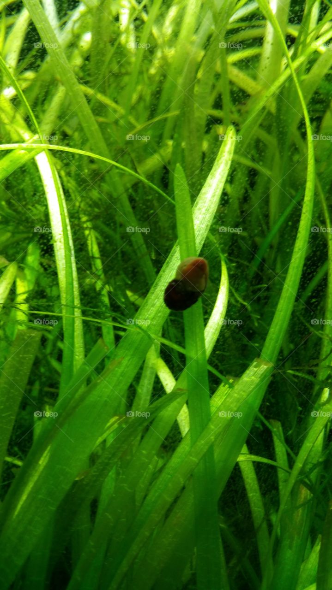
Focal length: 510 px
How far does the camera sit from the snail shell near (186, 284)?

145 mm

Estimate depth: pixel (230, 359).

178 mm

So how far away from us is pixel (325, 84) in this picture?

190 mm

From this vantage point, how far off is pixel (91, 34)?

192 mm

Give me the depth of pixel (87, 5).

191 mm

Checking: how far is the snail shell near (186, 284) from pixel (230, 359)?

45 mm

